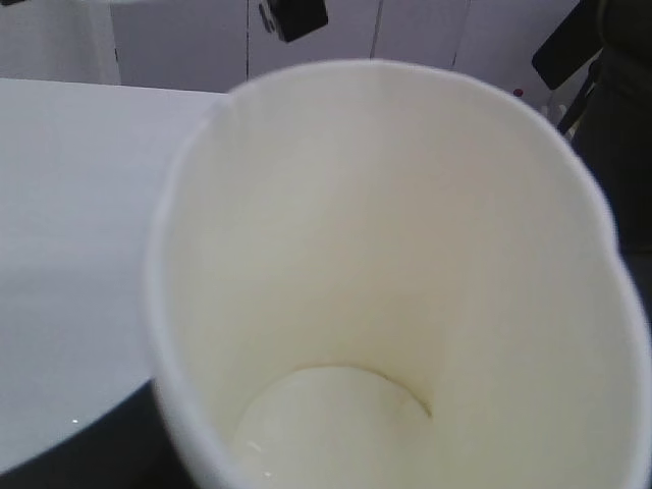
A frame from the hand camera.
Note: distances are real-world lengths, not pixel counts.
(1) How far is it from pixel (221, 54) over to pixel (21, 417)? Round it.
Solution: About 1.5 m
(2) I wonder if pixel (21, 417) is further away from the camera than pixel (448, 22). (yes/no)
Solution: No
(3) Along the viewing direction, how far away is pixel (552, 117)? Round it.
Solution: About 2.0 m
(4) how far apart pixel (552, 117) and pixel (494, 25)
Round it.
Solution: About 0.5 m
(5) depth of pixel (23, 105)
Round it.
Solution: About 0.4 m
(6) Less than 4 m between the lens and pixel (494, 25)? (yes/no)
Solution: Yes
(7) Compare the depth of pixel (221, 54) and pixel (466, 58); which is closer to the camera?
Solution: Pixel (221, 54)
